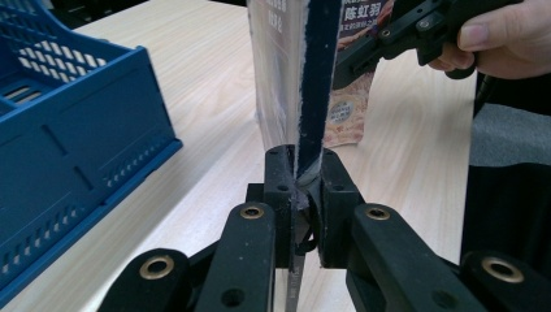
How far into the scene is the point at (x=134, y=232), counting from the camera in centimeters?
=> 20.4 cm
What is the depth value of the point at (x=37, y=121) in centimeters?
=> 15.8 cm
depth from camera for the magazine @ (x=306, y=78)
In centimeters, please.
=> 5.9 cm
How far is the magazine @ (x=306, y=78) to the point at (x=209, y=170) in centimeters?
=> 19.9 cm
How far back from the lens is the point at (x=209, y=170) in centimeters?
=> 24.6 cm
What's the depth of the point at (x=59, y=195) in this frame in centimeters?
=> 18.3 cm
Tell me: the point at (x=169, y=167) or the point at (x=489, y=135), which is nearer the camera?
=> the point at (x=169, y=167)
